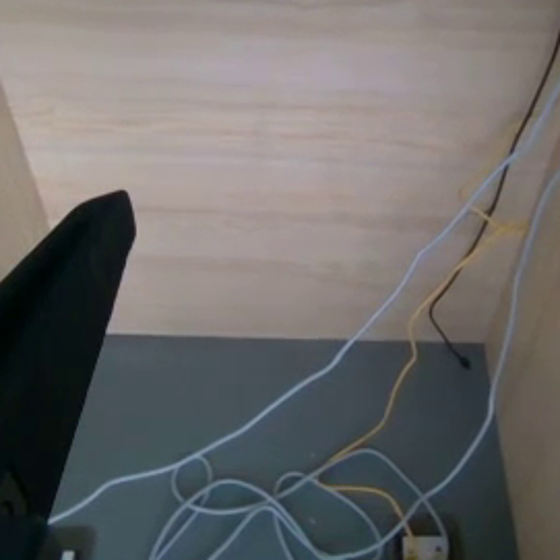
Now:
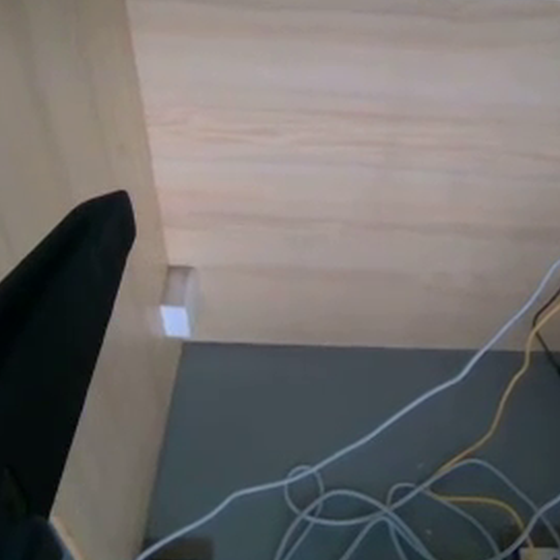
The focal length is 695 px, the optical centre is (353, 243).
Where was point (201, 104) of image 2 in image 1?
[62, 92]
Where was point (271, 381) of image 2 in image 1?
[171, 370]
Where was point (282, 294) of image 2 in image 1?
[177, 284]
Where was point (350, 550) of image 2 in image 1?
[230, 539]
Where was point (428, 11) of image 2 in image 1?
out of view
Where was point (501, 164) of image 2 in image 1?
[370, 151]
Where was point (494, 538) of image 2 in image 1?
[378, 527]
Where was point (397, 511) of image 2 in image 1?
[282, 500]
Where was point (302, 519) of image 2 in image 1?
[186, 508]
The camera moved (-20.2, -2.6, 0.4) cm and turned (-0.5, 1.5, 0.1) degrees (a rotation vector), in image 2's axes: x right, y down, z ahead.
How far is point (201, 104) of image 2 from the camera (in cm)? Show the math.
Same point in image 1: (62, 92)
Lens distortion: small
Corrected for the turn = (62, 92) rotated by (0.5, -1.5, -0.1) degrees = (40, 84)
Shift in x = 40 - 201 = -161 px
Pixels from centre = 40 - 353 = -313 px
Depth = (focal length × move right - pixels from centre × move ahead) / shift = (695 × (-20.2) - (-313) × 0.4) / (-161) = (-14039 - (-125.2)) / (-161) = -13913.8 / (-161) = 86.4 cm
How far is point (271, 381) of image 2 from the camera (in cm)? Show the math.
Same point in image 1: (171, 370)
Lens distortion: small
Corrected for the turn = (171, 370) rotated by (0.5, -1.5, -0.1) degrees = (152, 365)
Shift in x = 152 - 271 = -119 px
Pixels from centre = 152 - 353 = -201 px
Depth = (focal length × move right - pixels from centre × move ahead) / shift = (695 × (-20.2) - (-201) × 0.4) / (-119) = (-14039 - (-80.4)) / (-119) = -13958.6 / (-119) = 117.3 cm
